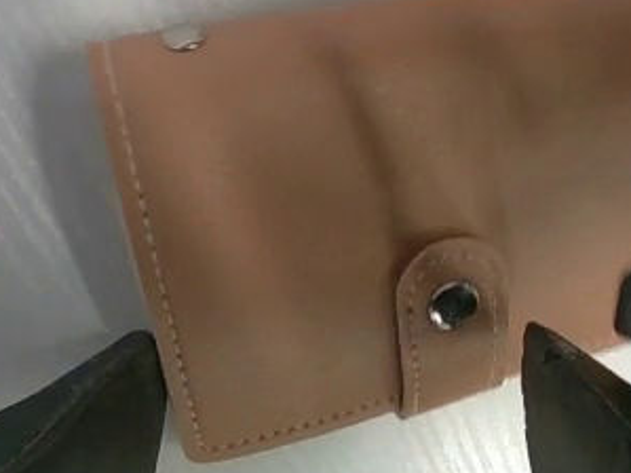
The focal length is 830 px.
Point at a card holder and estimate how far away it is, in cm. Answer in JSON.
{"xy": [389, 201], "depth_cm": 13.7}
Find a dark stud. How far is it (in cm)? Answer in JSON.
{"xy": [454, 303], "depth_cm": 14.5}
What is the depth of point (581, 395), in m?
0.109
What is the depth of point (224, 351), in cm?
13.8
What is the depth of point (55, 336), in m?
0.143
